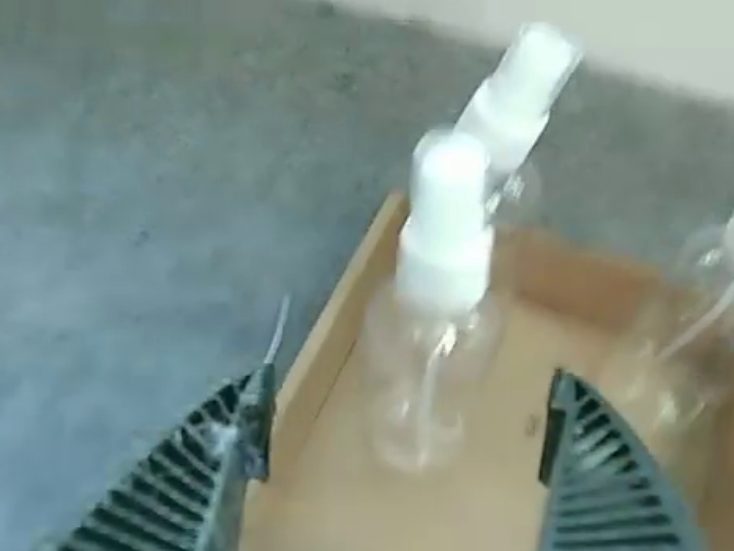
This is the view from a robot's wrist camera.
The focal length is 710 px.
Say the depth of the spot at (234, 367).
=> 0.29 metres
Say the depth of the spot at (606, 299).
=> 0.28 metres
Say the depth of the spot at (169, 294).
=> 0.30 metres
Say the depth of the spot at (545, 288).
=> 0.29 metres
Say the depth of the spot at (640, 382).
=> 0.26 metres
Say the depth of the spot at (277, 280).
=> 0.31 metres
